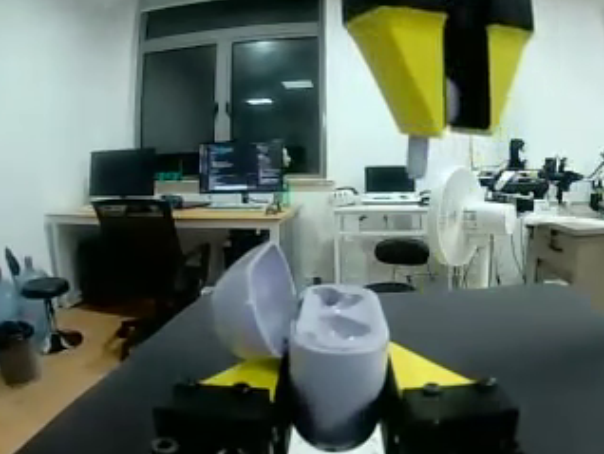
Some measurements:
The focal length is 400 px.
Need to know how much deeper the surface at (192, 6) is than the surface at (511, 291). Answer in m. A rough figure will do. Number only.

2.4

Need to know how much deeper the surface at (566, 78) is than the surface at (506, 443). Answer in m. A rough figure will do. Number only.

2.3

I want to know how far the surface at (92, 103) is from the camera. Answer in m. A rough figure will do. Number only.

2.8

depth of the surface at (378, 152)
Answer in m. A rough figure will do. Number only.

2.9

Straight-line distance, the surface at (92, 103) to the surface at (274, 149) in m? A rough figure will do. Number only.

1.6

